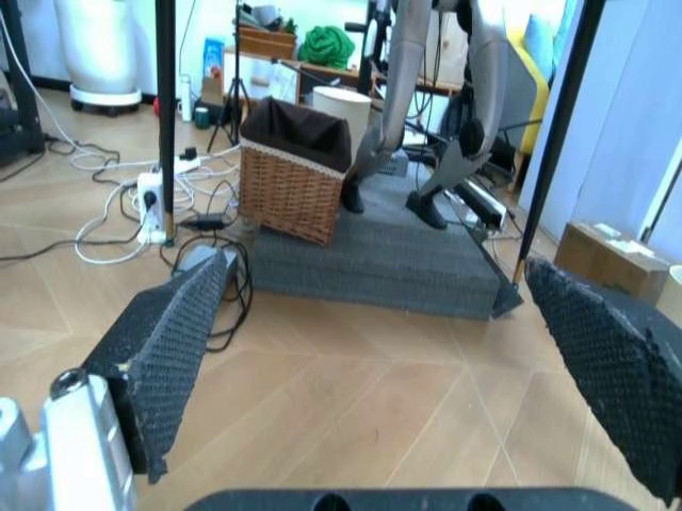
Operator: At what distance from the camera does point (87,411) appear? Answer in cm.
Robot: 6.0 centimetres.
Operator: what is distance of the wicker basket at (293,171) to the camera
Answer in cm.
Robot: 98.5 centimetres.
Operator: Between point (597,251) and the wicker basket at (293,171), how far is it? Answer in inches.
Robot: 42.1 inches.
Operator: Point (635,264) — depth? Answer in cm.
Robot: 109.1 centimetres.
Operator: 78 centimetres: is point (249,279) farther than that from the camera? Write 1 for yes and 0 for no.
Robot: 1
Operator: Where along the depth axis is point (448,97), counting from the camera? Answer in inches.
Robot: 96.0 inches.
